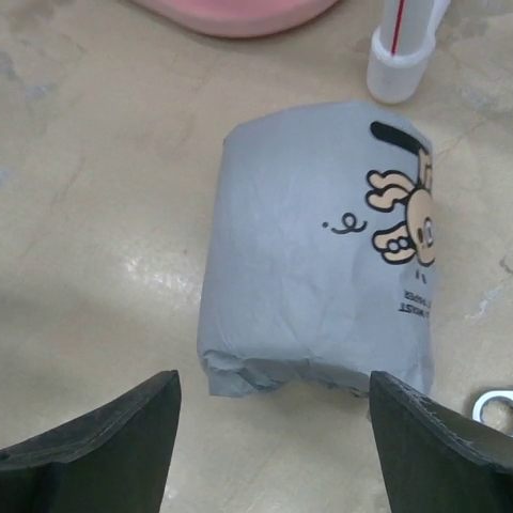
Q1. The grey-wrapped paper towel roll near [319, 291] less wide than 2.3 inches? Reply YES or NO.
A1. NO

